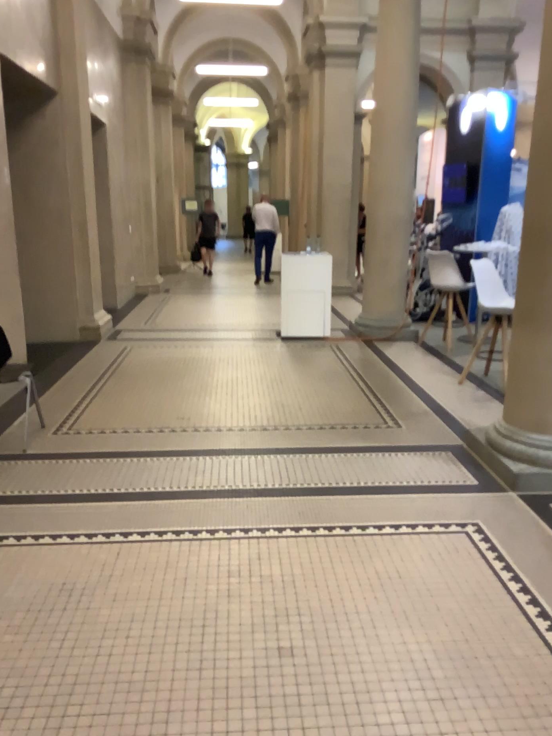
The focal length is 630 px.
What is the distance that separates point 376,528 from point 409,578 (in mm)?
423

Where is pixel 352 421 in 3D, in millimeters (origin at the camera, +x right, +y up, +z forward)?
(534, -371, 4349)

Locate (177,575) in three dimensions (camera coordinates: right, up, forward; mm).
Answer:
(-398, -843, 2547)

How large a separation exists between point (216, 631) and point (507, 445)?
2.04 m

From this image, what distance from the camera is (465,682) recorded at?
199 cm

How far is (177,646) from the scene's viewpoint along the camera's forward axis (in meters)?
2.13

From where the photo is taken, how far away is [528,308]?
334cm

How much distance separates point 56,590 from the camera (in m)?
2.44

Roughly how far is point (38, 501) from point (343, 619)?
1.72 meters

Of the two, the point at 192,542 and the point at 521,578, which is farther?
the point at 192,542

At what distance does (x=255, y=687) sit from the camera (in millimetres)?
1961

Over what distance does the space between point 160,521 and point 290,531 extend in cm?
62

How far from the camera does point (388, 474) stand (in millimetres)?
3513

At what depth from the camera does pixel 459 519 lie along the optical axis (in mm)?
3010

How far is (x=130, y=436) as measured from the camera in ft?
13.3

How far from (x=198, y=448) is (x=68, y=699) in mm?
2025

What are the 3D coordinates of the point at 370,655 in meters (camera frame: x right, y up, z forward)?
(0.32, -0.96, 2.10)

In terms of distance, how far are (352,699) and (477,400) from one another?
3.16 meters

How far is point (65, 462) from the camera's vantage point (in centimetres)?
364
